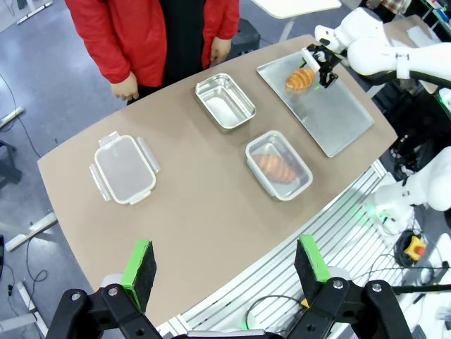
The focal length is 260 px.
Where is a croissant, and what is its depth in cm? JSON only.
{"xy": [275, 167], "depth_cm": 75.0}
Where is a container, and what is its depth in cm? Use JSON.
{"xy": [271, 143], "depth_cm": 75.9}
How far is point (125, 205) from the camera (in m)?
0.652
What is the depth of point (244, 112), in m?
0.788
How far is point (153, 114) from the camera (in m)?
0.752
